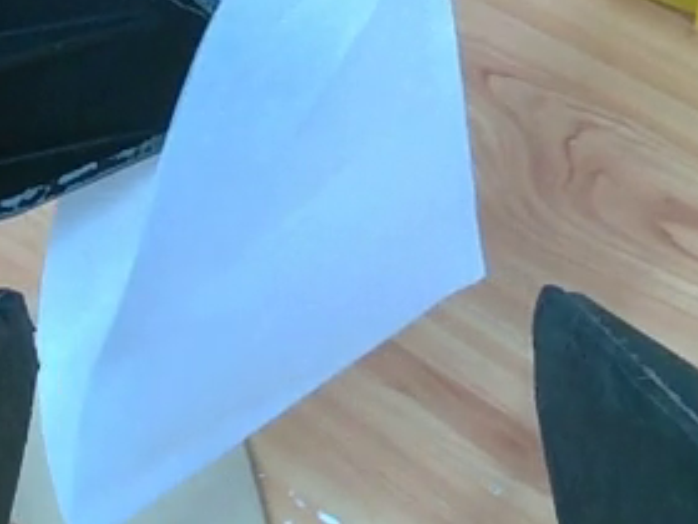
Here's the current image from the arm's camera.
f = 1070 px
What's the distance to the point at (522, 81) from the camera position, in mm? About 397 mm
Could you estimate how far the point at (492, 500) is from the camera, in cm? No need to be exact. About 35 cm
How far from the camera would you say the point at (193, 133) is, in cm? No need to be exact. About 19 cm
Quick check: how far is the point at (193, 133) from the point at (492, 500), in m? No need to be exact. About 0.20 m
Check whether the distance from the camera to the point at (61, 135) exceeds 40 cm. No
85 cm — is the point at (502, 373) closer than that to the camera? Yes
